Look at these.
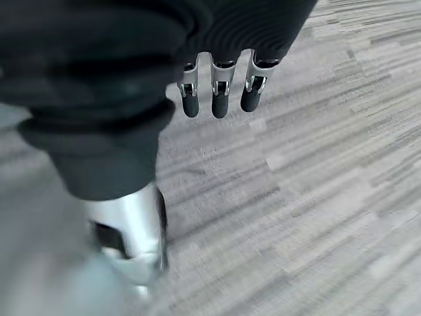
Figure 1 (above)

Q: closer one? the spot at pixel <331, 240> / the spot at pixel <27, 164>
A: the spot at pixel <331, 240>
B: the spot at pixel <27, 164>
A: B
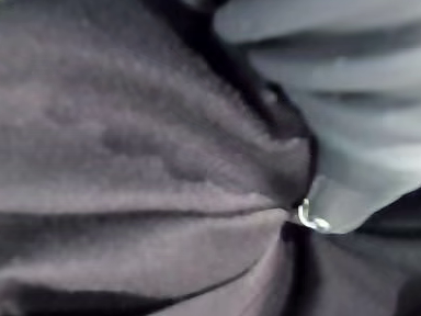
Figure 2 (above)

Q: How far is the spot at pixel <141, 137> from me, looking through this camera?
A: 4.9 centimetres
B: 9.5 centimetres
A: A
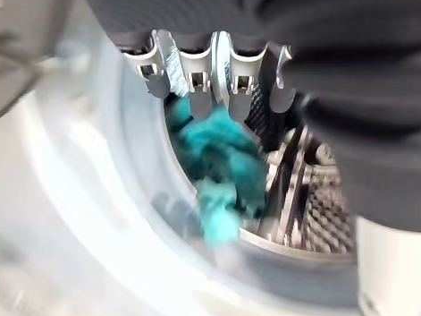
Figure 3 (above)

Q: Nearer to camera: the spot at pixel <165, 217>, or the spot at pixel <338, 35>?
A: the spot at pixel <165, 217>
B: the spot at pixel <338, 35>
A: B
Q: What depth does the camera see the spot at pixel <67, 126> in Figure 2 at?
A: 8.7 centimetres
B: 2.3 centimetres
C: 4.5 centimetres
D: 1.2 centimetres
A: C
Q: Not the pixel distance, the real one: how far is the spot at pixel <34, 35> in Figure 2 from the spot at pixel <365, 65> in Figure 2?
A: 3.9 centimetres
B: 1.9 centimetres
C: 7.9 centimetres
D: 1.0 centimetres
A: A
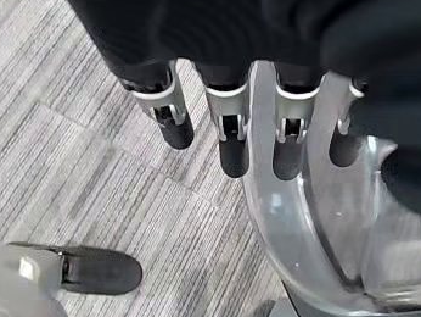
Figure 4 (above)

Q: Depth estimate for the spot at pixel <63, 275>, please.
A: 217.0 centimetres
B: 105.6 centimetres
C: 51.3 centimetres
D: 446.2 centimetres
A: C
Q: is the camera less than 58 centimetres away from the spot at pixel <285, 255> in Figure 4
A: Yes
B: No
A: A
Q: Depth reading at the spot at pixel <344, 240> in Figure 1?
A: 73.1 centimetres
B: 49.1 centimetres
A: B
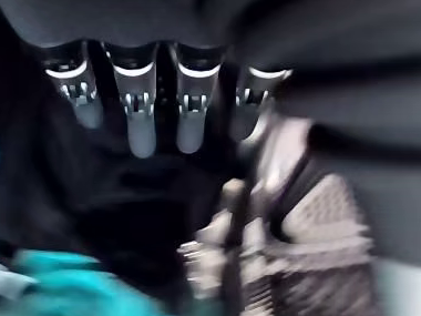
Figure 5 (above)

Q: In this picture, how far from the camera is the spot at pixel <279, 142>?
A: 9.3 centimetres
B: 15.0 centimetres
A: B
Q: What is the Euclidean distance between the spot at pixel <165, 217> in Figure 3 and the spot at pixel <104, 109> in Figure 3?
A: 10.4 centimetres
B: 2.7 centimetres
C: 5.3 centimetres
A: A
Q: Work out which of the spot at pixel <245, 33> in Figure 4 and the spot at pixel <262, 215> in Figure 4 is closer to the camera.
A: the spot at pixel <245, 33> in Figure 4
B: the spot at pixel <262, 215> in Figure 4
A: A
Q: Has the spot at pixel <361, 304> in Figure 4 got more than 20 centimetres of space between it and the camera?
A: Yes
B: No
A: A
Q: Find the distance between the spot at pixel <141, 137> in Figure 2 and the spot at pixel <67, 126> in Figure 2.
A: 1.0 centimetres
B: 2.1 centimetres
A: A
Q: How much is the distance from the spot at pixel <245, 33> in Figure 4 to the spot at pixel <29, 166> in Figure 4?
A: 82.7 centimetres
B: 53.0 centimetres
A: B
